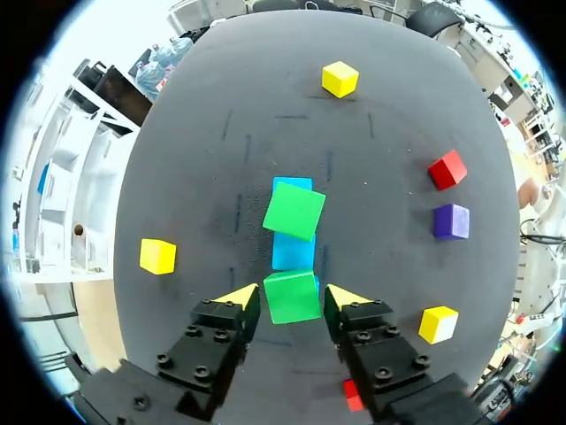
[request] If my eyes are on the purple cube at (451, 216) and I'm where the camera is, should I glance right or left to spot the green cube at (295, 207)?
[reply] left
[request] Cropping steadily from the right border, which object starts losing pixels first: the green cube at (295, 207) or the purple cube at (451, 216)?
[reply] the purple cube
